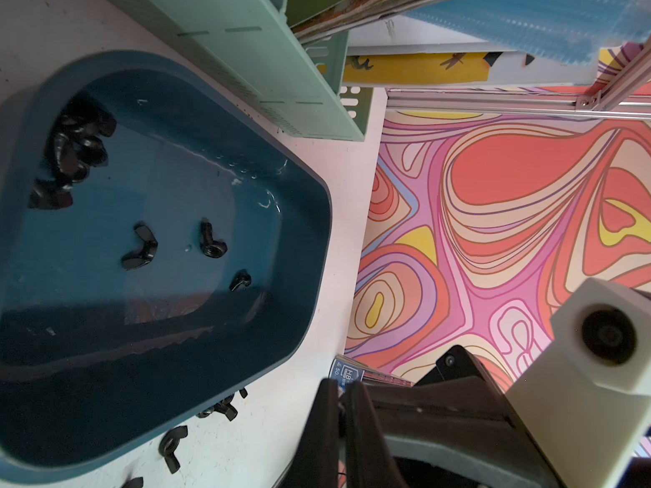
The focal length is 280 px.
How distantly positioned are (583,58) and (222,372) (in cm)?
27.3

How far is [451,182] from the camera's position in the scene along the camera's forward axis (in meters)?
0.667

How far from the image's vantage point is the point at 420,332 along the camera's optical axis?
27.15 inches

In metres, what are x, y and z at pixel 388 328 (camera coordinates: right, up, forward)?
(0.166, -0.205, 0.721)

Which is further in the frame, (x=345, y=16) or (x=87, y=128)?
(x=345, y=16)

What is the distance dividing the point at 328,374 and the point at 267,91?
1.776 feet

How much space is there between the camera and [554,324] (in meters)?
0.127

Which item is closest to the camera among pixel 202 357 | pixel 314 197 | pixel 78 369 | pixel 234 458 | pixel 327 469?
pixel 327 469

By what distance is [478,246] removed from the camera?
2.095ft

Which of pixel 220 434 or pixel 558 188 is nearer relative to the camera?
pixel 220 434

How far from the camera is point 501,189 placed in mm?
622

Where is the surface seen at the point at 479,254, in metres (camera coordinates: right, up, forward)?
(0.364, -0.023, 0.638)

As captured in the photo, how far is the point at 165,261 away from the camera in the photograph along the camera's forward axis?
0.673 ft

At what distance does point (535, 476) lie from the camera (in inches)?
4.22

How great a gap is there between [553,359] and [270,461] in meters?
0.430

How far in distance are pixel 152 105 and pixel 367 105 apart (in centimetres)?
20.1

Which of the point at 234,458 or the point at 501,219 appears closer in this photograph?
the point at 234,458

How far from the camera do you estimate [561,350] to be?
123 millimetres

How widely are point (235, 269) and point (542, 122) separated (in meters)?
0.711

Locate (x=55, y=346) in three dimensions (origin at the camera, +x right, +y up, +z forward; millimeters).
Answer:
(-141, -50, 157)

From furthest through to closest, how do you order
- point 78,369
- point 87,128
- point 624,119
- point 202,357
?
point 624,119 > point 202,357 > point 78,369 > point 87,128

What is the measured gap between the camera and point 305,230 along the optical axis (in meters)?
0.314

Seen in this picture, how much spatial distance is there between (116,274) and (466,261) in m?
0.661
